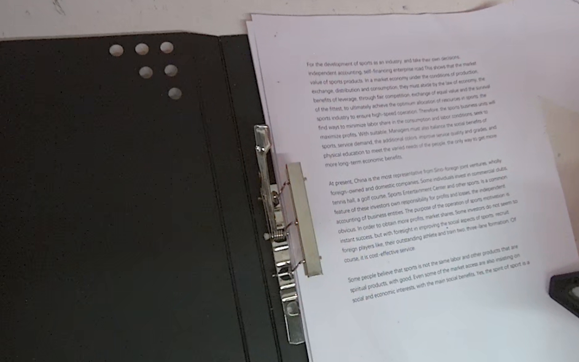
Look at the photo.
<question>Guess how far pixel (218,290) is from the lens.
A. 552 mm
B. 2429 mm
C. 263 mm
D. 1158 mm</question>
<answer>C. 263 mm</answer>
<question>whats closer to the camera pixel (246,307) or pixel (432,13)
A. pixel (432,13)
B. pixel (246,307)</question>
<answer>B. pixel (246,307)</answer>
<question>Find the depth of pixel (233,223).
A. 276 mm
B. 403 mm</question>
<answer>A. 276 mm</answer>
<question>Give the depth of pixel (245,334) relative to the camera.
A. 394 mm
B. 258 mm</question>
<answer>B. 258 mm</answer>
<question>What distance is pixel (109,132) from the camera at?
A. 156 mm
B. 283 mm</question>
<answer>B. 283 mm</answer>
